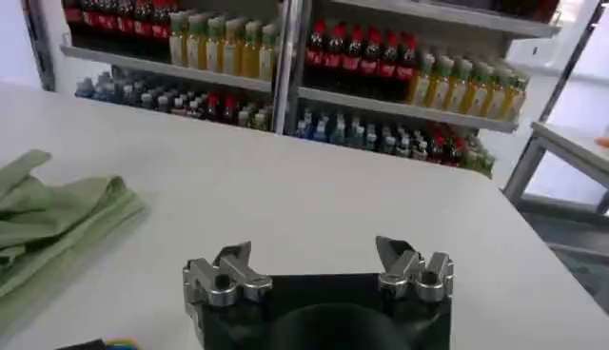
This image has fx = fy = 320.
> what is distance of point [350, 19] to the camera
A: 1.393 m
B: 0.646 m
C: 0.299 m
D: 3.004 m
A: 1.393 m
> Can you tell how far point [14, 126] is from the camera?
A: 0.050 m
B: 0.481 m
C: 0.106 m
D: 0.226 m
B: 0.481 m
> Measure how much further back point [499, 193] is relative to point [97, 273].
A: 0.156 m
B: 0.442 m
C: 0.263 m
D: 0.093 m
C: 0.263 m
> depth of point [136, 322]
A: 0.239 m
B: 0.482 m
C: 0.118 m
D: 0.059 m
A: 0.239 m
